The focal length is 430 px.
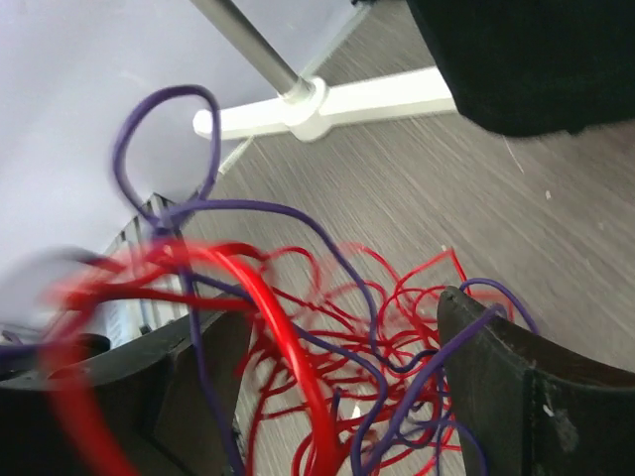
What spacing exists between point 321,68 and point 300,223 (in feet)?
0.59

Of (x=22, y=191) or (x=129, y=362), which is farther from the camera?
(x=22, y=191)

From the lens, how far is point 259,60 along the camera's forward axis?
0.37 metres

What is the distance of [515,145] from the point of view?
0.924ft

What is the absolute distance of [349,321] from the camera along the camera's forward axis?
31.5cm

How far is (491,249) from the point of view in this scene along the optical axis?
0.27m

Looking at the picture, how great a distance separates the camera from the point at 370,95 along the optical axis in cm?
36.4

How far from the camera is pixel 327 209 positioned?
0.37m

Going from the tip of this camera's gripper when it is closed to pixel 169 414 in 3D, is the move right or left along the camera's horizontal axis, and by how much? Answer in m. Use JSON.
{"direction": "left", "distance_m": 0.037}

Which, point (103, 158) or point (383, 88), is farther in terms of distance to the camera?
point (103, 158)

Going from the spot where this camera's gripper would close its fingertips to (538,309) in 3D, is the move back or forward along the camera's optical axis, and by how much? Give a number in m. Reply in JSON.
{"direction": "forward", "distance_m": 0.086}

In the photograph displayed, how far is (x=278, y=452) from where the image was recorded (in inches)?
12.40

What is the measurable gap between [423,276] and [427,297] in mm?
16

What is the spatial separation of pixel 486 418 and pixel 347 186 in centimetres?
28.8

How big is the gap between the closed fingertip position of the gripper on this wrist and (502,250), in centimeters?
15.6

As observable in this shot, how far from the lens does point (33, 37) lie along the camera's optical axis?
42.7cm

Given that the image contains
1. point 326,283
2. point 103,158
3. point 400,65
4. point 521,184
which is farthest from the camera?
point 103,158

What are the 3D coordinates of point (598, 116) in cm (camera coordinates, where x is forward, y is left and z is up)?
(13.9, -9.6, 4.2)

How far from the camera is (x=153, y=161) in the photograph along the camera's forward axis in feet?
1.84

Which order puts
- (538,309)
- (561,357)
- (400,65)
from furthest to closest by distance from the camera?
(400,65) > (538,309) > (561,357)

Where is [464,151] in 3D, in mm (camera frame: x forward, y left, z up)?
(306, -108, 63)

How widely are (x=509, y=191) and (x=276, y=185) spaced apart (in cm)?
23.3

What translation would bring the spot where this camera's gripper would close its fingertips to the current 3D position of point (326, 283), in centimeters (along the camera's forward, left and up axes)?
(19.5, 0.1, -1.6)

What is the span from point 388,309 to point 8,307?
0.57m

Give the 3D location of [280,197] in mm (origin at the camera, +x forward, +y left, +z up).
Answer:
(422, 35, 39)

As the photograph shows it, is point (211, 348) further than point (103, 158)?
No

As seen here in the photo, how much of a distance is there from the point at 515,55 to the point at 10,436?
0.493ft
